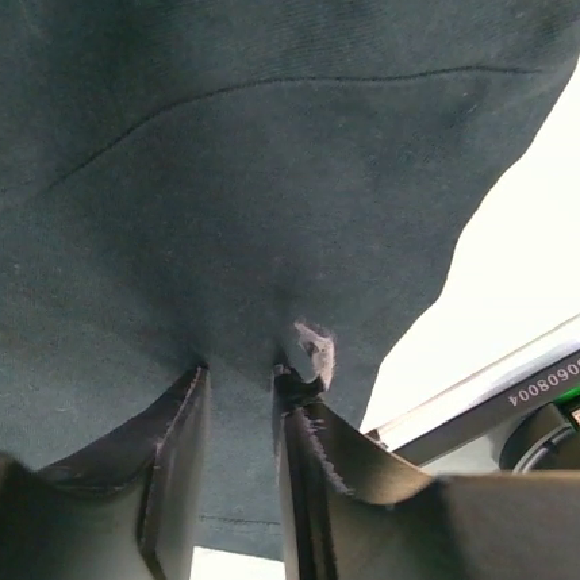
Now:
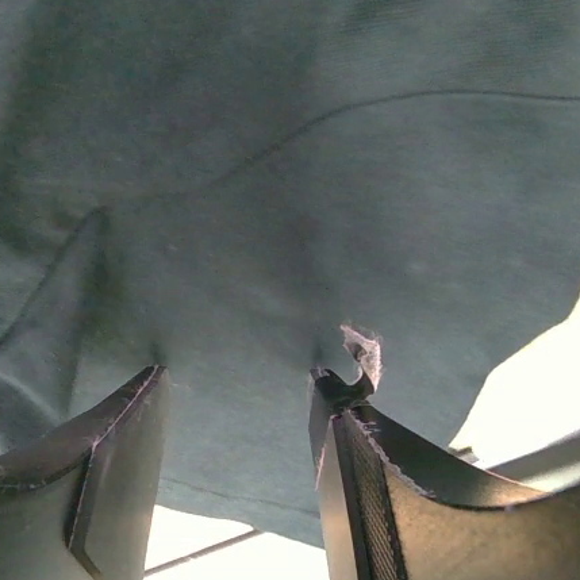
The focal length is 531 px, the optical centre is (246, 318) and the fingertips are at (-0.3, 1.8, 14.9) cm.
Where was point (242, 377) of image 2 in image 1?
[128, 393]
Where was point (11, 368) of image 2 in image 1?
out of view
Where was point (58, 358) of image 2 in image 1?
out of view
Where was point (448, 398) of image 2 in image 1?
[342, 391]
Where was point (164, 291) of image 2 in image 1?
[20, 312]
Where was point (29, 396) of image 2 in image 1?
out of view
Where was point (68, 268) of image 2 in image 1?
out of view
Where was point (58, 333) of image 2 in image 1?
out of view
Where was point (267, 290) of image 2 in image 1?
[129, 300]
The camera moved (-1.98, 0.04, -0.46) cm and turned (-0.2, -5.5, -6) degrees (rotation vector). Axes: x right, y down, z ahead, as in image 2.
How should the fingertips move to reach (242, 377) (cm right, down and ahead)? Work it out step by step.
Same point in image 1: (128, 393)
Lens distortion: small
Corrected for the turn = (128, 393) rotated by (0.2, 5.5, 6) degrees = (174, 380)
Parallax in x = 174 − 242 = -68 px
Pixels from centre = 174 − 246 = -72 px
Depth = (focal length × move right − pixels from centre × move ahead) ÷ parallax = (531 × (-1.98) − (-72) × (-0.46)) ÷ (-68) = (-1051.38 − 33.12) ÷ (-68) = -1084.5 ÷ (-68) = 15.9 cm
Right of the camera = (x − centre x) × depth ÷ focal length = (242 − 246) × 15.9 ÷ 531 = -0.1 cm
Down from the camera = (y − centre y) × depth ÷ focal length = (377 − 318) × 15.9 ÷ 531 = 1.8 cm
From the fingertips = (right, down, depth) − fingertips = (-0.1, 1.8, 15.9) − (-0.3, 1.8, 14.9) = (0.2, 0.0, 1.0) cm
Between the fingers? maybe
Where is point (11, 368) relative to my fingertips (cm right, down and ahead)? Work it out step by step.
Same point in image 1: out of view, so can't triangulate
Depth by eye ≈ 14.1 cm
Right of the camera = (x − centre x) × depth ÷ focal length = (11 − 246) × 14.1 ÷ 531 = -6.2 cm
Down from the camera = (y − centre y) × depth ÷ focal length = (368 − 318) × 14.1 ÷ 531 = 1.3 cm
From the fingertips = (right, down, depth) − fingertips = (-6.2, 1.3, 14.1) − (-0.3, 1.8, 14.9) = (-5.9, -0.5, -0.8) cm
Between the fingers? no
